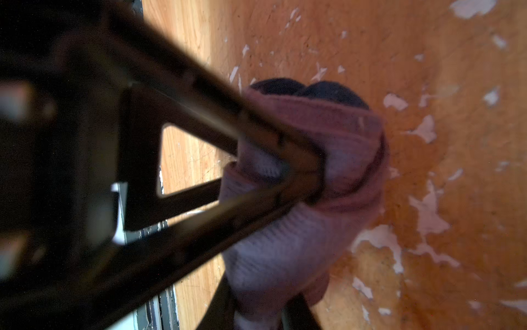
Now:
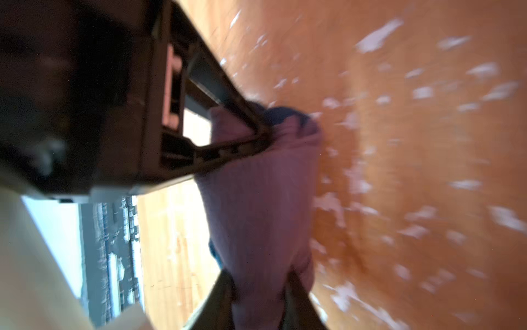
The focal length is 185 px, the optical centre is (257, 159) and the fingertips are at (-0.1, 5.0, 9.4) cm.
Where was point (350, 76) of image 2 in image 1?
[428, 61]
